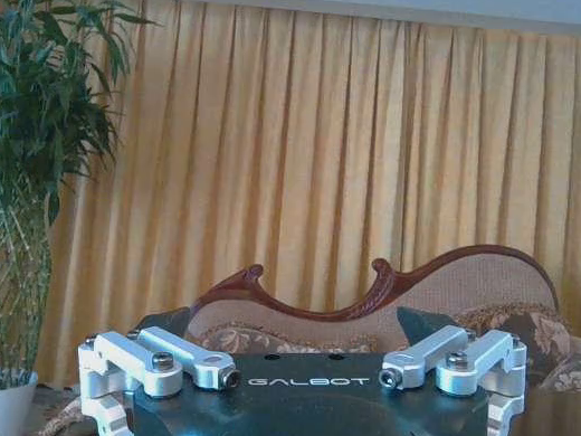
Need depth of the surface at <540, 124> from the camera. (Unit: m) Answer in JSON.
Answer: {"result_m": 2.6}
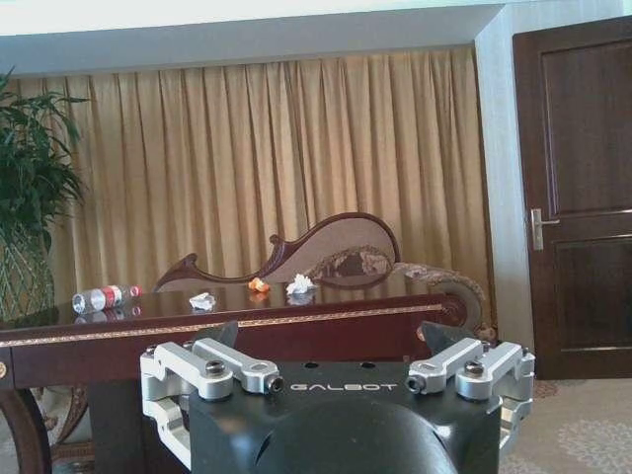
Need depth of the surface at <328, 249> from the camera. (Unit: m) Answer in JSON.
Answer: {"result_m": 2.5}
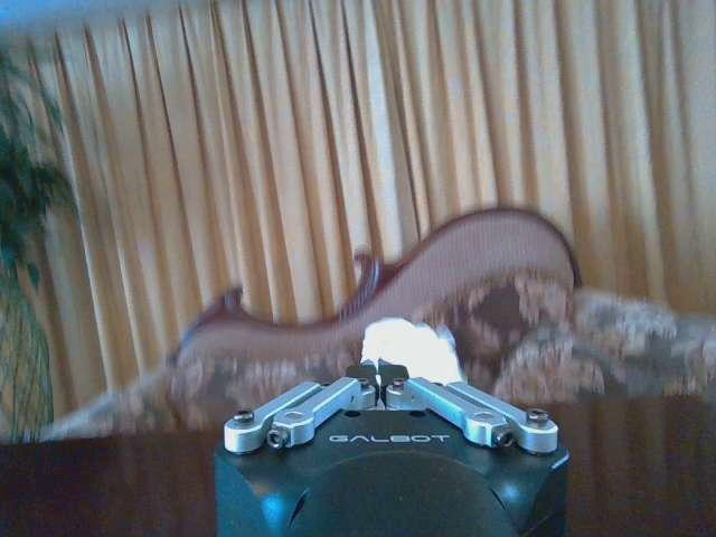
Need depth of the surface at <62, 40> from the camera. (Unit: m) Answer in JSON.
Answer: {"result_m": 2.4}
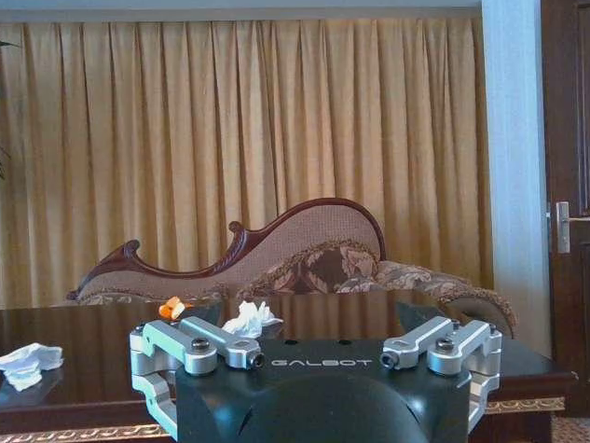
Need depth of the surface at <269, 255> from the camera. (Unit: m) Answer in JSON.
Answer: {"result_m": 2.0}
